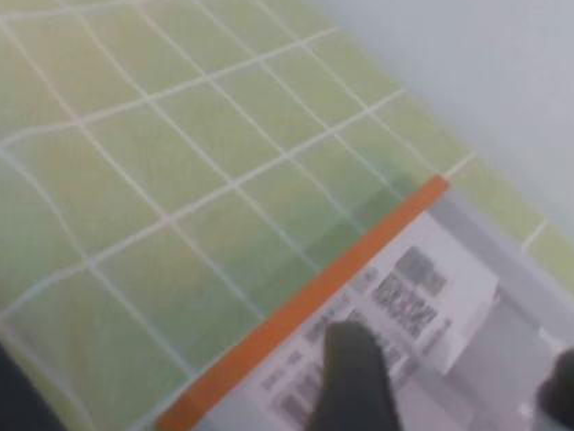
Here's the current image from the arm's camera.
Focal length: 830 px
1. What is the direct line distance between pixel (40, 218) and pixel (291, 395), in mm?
89 mm
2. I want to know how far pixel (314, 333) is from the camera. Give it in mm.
250 mm
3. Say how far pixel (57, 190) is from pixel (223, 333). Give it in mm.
67 mm
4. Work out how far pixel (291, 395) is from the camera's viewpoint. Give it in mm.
231 mm
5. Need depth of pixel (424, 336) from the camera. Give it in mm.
276 mm
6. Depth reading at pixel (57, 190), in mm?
250 mm
